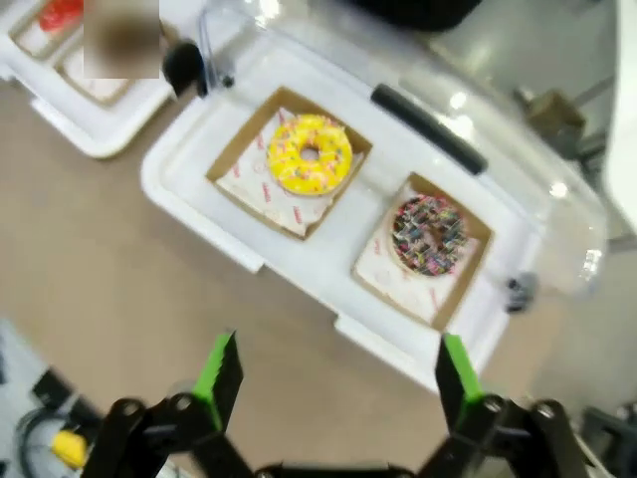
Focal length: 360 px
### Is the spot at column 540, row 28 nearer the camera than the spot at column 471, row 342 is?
no

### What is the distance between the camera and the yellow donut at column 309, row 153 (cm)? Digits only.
41.0

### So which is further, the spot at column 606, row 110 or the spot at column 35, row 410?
spot at column 606, row 110

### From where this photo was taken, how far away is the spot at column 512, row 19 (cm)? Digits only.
180.1

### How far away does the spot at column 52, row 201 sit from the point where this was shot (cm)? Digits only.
36.2

